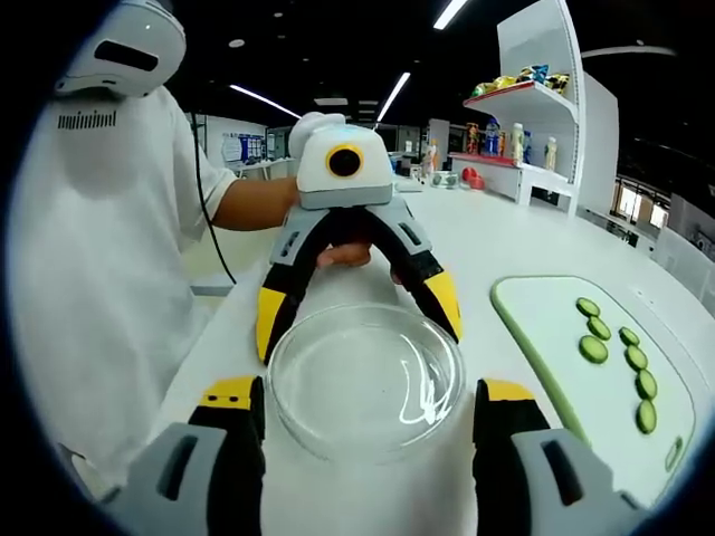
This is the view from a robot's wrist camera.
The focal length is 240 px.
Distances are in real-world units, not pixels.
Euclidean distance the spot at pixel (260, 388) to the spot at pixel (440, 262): 0.233 m.
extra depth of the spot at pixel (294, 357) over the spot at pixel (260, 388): 0.044 m.
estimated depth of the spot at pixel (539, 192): 1.154 m.
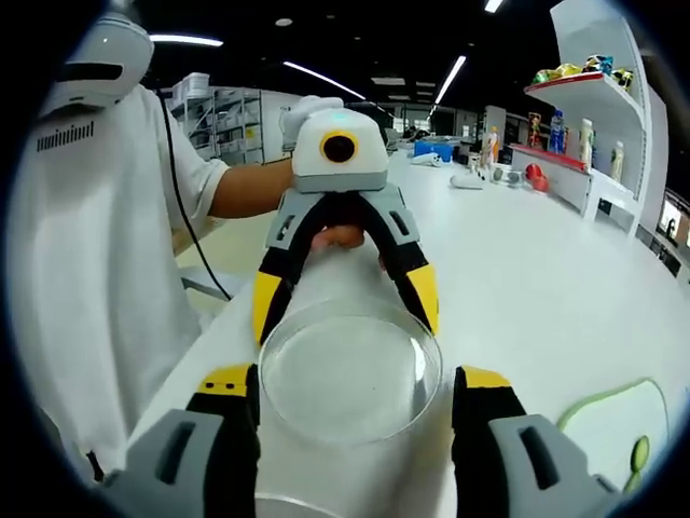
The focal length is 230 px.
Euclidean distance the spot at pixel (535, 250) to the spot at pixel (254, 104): 5.160 m.
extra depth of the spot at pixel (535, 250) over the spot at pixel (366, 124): 0.114 m.
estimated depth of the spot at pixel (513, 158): 0.928 m.
